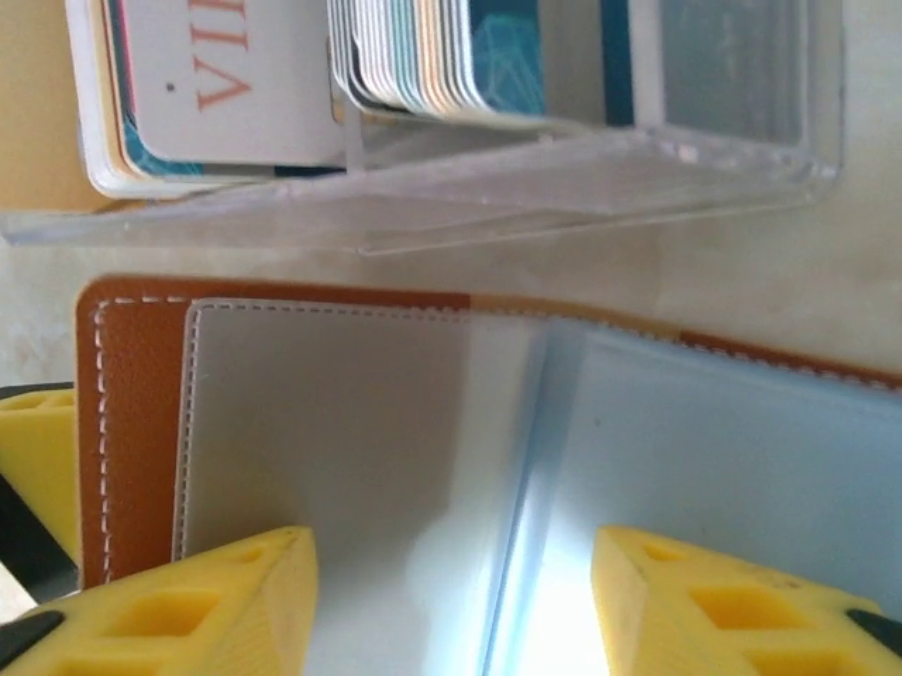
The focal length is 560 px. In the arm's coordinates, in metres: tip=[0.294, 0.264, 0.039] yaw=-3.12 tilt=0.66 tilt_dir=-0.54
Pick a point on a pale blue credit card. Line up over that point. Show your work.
Pale blue credit card: pixel (733, 451)
Going straight down, the gripper lands at: (480, 533)
Gap right in the picture ≈ 0.039 m
Gap up in the picture ≈ 0.019 m
Picture right, in the arm's axes = (cos(yaw), sin(yaw)) = (cos(-3.12), sin(-3.12)) = (-1.000, -0.022)
Picture up, in the arm's axes = (-sin(yaw), cos(yaw)) = (0.022, -1.000)
Move = gap right · picture right + gap up · picture up = 0.039 · (-1.000, -0.022) + 0.019 · (0.022, -1.000) = (-0.039, -0.020) m
Target = tip + move = (0.294, 0.264) + (-0.039, -0.020) = (0.255, 0.244) m
Distance to move = √((-0.039)² + (-0.020)²) = 0.044 m
Already lined up (within 0.02 m)? 0.044 ≥ 0.02, so no
